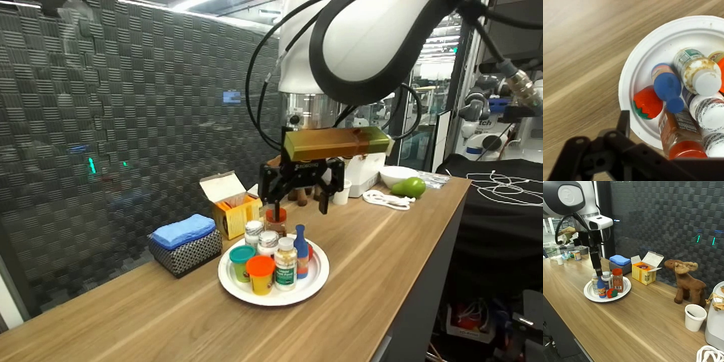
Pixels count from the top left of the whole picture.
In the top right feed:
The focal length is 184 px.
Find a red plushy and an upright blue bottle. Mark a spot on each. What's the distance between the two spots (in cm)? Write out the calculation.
Red plushy: at (649, 102), depth: about 24.9 cm
Upright blue bottle: at (666, 85), depth: about 21.4 cm
Gap across the image: about 3.0 cm
Depth gap = 24.9 - 21.4 = 3.5 cm
Total distance = sqrt(gap across the image^2 + depth gap^2) = sqrt(3.0^2 + 3.5^2) = 4.6 cm
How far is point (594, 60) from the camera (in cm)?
26.9
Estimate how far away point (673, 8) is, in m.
0.242
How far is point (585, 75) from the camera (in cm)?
27.8
